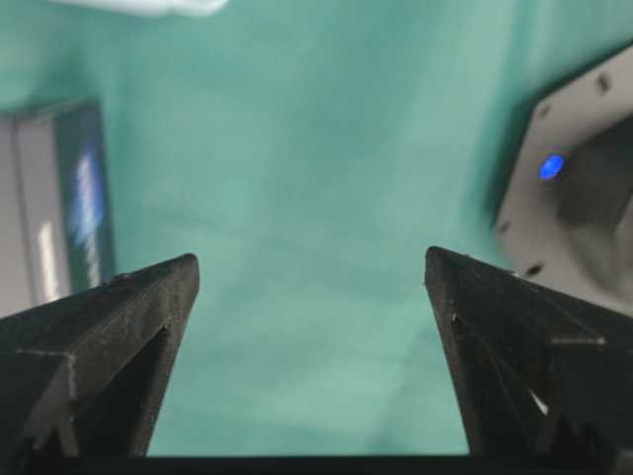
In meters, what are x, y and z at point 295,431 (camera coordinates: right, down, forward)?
(-0.013, 0.143, 0.496)

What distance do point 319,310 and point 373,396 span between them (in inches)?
3.20

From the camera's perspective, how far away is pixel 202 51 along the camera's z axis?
0.41 meters

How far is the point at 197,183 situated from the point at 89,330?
34.5 centimetres

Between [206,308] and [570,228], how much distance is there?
25.8 cm

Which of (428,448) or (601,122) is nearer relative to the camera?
(601,122)

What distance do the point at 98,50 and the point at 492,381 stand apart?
366 millimetres

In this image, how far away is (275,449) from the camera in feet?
1.64

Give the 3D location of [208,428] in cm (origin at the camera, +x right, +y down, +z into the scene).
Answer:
(-8.0, 14.0, 49.5)

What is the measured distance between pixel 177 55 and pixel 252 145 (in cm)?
7.4

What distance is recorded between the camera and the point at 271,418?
49.3cm

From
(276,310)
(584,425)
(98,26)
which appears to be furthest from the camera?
(276,310)

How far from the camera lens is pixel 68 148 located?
0.37 metres

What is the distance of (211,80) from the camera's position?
41.9cm

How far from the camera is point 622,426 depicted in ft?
0.26

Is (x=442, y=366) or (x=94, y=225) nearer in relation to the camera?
(x=94, y=225)

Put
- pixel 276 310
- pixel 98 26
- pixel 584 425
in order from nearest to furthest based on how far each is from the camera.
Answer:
pixel 584 425 < pixel 98 26 < pixel 276 310

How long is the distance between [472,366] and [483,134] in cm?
32.7

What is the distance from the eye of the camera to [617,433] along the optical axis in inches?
3.08

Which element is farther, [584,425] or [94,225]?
[94,225]

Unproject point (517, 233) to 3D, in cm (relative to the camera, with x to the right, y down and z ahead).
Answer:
(13.7, -0.9, 42.9)

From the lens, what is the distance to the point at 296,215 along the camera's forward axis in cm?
44.6

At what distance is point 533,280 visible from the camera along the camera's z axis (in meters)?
0.44
